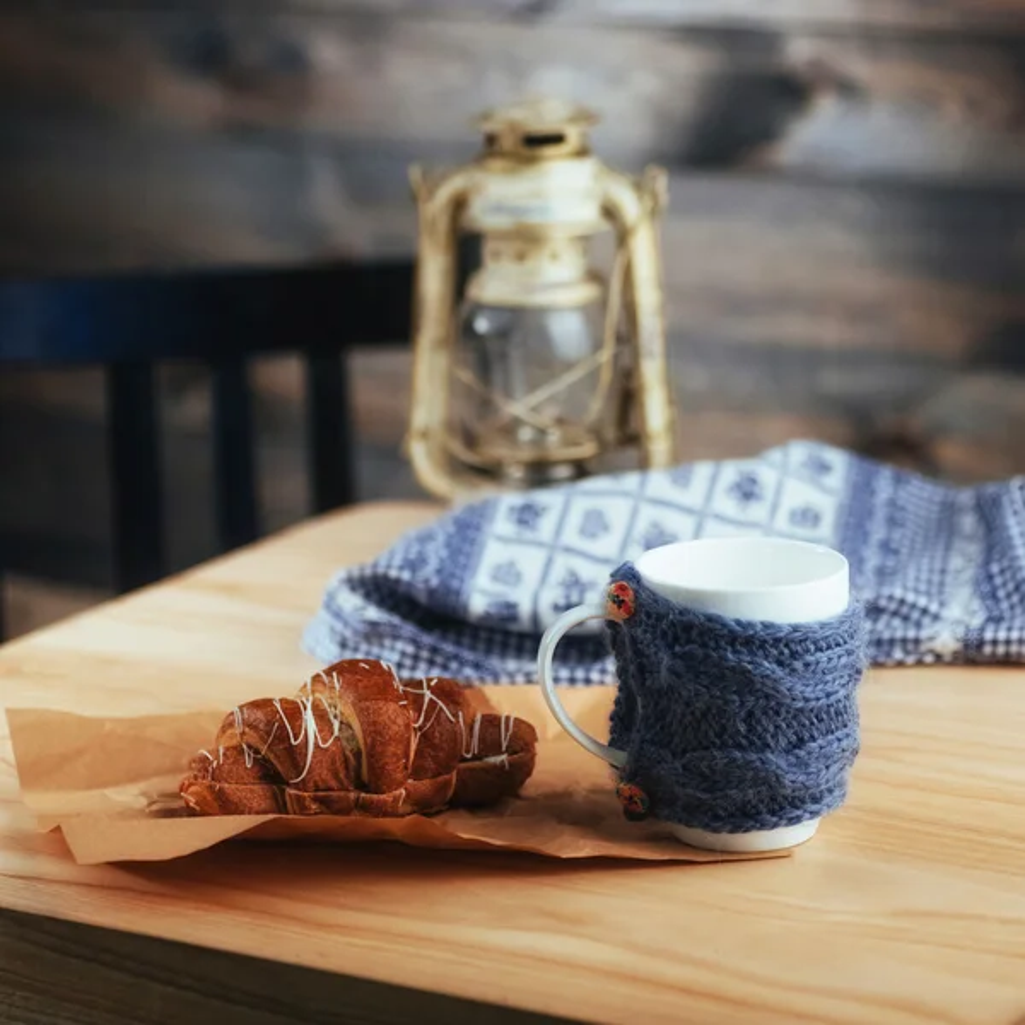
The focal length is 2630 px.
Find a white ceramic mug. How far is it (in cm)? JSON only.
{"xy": [726, 595], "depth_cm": 98.3}
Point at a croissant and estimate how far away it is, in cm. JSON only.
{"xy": [361, 749], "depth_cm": 101.3}
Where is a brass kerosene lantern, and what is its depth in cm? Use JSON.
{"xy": [538, 313], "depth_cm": 153.5}
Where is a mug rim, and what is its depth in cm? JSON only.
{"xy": [743, 542], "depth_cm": 106.9}
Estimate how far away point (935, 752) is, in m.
1.130
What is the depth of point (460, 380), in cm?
157.6
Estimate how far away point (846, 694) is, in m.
1.000
